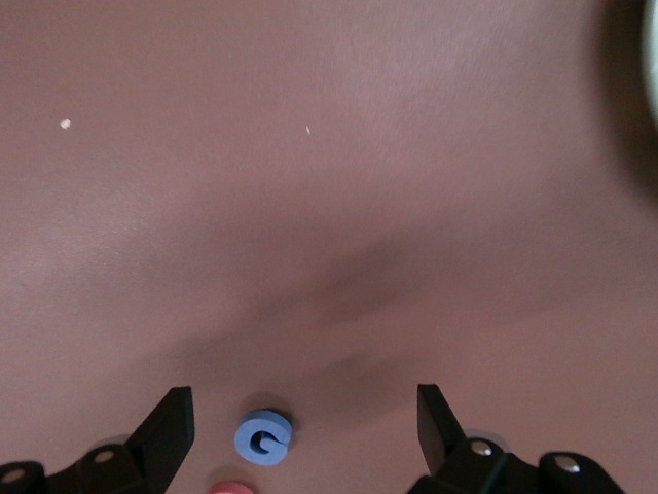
Input: For this image, determine the depth of the point at (390, 351).
A) 133 millimeters
B) 213 millimeters
C) 342 millimeters
D) 549 millimeters
Output: B)
Input: What's the depth of the point at (282, 207) in this frame?
A) 198 millimeters
B) 131 millimeters
C) 87 millimeters
D) 58 millimeters
Output: A)
Input: How far does the camera sit from the point at (228, 174)?
A) 317 millimeters
B) 195 millimeters
Output: B)
Input: how far away is the point at (199, 245) from the camera in this shot
A) 487 millimeters
B) 203 millimeters
C) 131 millimeters
D) 315 millimeters
Output: B)
